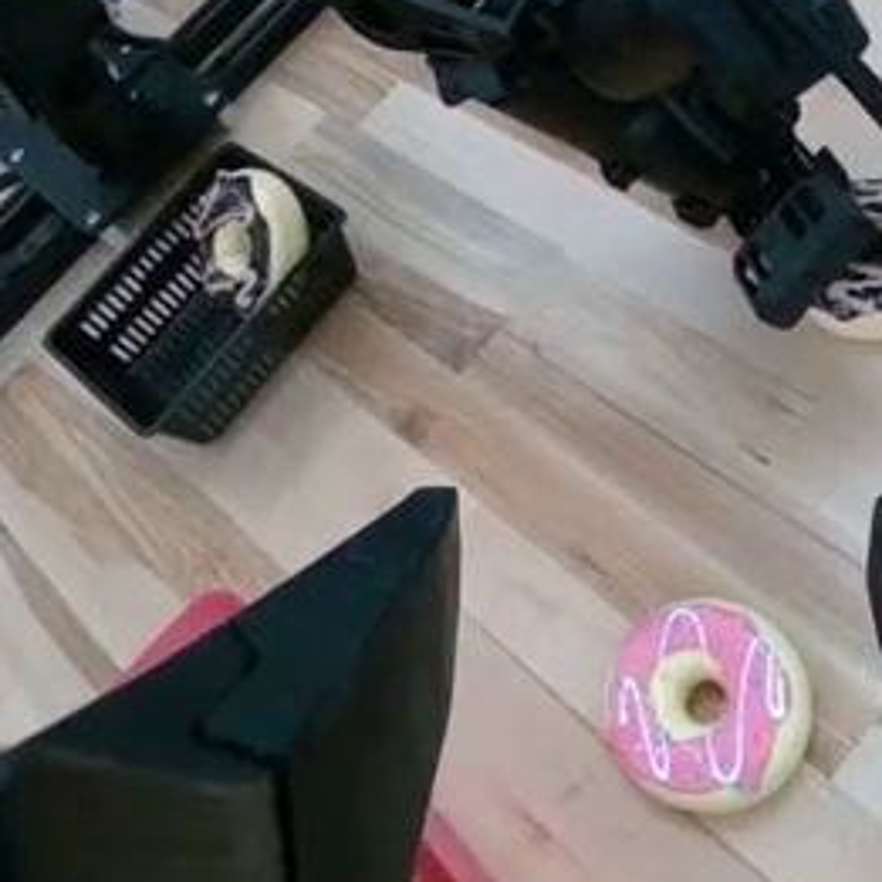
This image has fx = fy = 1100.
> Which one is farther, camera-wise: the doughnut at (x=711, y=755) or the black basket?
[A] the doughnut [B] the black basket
B
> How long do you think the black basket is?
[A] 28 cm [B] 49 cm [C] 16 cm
C
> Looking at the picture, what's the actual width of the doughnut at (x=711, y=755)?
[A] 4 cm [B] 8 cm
B
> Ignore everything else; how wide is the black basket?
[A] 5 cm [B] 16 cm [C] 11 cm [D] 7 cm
C
